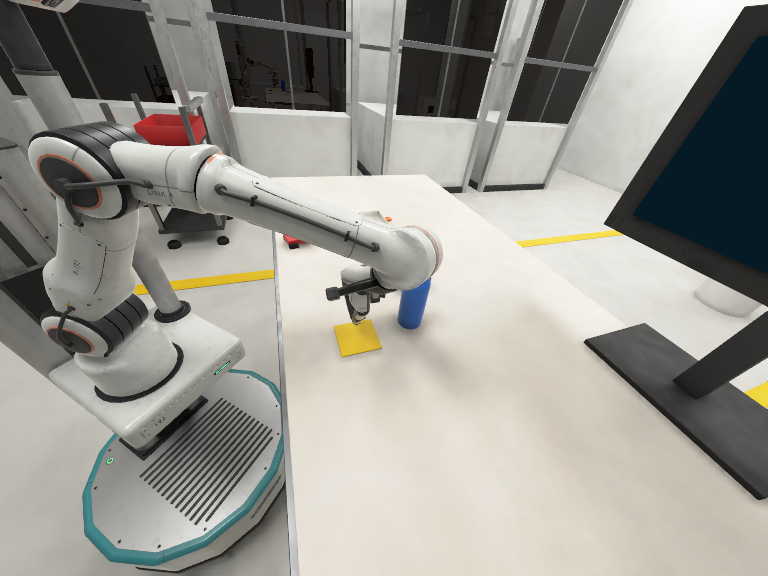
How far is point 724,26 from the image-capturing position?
3455mm

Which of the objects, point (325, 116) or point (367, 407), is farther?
point (325, 116)

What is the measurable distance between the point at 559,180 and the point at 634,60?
1.937 m

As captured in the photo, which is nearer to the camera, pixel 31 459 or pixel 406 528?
pixel 406 528

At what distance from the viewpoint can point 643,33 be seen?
4.194m

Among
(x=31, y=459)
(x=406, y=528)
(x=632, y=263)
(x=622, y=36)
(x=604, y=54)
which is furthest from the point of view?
(x=622, y=36)

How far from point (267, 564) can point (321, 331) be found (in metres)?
0.933

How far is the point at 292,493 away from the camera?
452mm

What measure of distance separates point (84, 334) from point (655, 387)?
117.4cm

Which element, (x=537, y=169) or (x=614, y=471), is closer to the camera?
(x=614, y=471)

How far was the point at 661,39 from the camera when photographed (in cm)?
401.5

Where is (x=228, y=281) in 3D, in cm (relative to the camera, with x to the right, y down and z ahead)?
(-119.1, -5.0, 206.9)

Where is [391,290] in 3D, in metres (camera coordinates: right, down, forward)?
(0.013, 0.004, 0.462)

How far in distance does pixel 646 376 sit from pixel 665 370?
0.068m

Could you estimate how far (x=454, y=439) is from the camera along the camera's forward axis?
50.7 cm

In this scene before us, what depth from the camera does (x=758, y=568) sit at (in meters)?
0.401

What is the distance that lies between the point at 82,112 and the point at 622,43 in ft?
24.054

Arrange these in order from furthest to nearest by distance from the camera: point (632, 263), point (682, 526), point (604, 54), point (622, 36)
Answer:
point (622, 36)
point (604, 54)
point (632, 263)
point (682, 526)

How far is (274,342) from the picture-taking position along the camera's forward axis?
1677 millimetres

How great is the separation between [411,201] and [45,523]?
1934 mm

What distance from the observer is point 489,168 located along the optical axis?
3960 mm

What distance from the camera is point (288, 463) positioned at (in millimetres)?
484

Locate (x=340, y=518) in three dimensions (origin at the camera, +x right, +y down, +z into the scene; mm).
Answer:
(-65, 346, 405)
